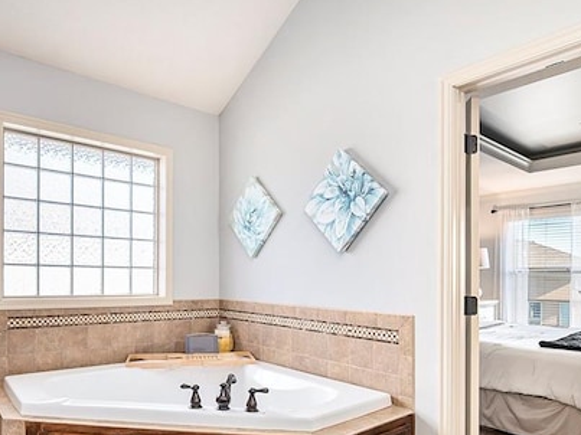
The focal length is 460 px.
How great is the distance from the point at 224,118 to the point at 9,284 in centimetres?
197

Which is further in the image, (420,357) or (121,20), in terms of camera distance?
(121,20)

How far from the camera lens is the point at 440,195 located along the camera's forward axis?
2.23 metres

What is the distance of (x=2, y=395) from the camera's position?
91.2 inches

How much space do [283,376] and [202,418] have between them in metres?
0.90

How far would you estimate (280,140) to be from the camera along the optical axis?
318 centimetres

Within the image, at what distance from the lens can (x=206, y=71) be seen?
11.0 feet

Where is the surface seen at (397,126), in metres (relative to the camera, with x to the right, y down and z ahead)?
(0.54, -0.46, 2.46)

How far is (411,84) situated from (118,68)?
1.89 metres

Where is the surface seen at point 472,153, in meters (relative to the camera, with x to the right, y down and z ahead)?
(0.86, -0.30, 2.31)

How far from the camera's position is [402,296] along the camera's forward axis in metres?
2.36

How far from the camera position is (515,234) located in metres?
6.44

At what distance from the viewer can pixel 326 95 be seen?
2.87 m

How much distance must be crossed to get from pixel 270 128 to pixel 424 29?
121 centimetres

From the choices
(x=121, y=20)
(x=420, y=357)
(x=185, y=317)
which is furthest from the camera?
(x=185, y=317)

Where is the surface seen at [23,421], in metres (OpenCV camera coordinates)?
(-1.21, 0.93, 1.95)

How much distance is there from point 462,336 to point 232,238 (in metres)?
1.89

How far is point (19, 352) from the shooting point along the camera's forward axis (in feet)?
8.51

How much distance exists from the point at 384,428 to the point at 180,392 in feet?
4.48

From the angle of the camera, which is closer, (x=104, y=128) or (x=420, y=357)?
(x=420, y=357)

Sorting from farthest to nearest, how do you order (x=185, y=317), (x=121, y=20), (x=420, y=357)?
(x=185, y=317)
(x=121, y=20)
(x=420, y=357)

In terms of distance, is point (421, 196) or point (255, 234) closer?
point (421, 196)

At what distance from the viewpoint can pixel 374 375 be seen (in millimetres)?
2446
